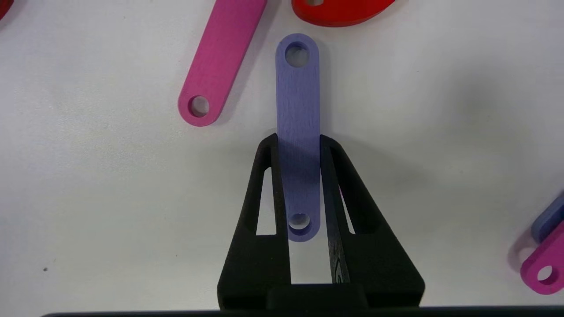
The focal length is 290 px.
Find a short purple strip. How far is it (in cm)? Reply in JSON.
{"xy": [298, 132], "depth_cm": 11.3}
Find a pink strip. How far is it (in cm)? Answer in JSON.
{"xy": [220, 65], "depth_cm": 11.6}
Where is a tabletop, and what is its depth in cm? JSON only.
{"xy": [87, 197], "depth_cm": 13.0}
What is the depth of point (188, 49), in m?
0.12
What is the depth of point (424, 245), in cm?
13.6
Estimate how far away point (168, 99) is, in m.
0.12
